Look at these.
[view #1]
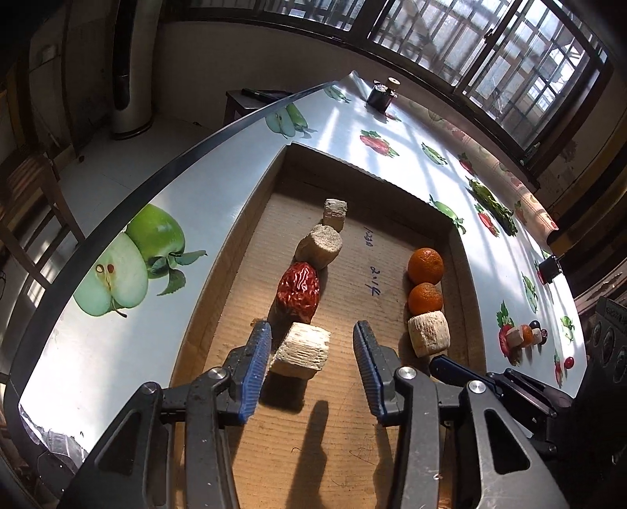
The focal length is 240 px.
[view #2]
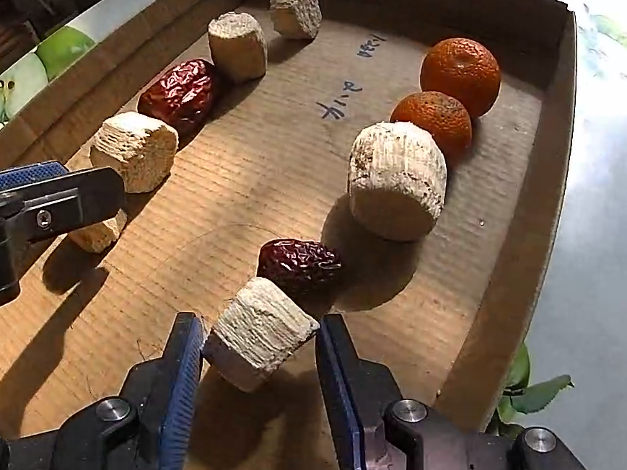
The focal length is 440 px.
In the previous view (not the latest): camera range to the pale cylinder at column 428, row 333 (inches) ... 6.0
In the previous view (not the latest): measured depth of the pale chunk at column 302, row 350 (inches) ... 4.6
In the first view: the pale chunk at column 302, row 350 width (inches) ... 1.0
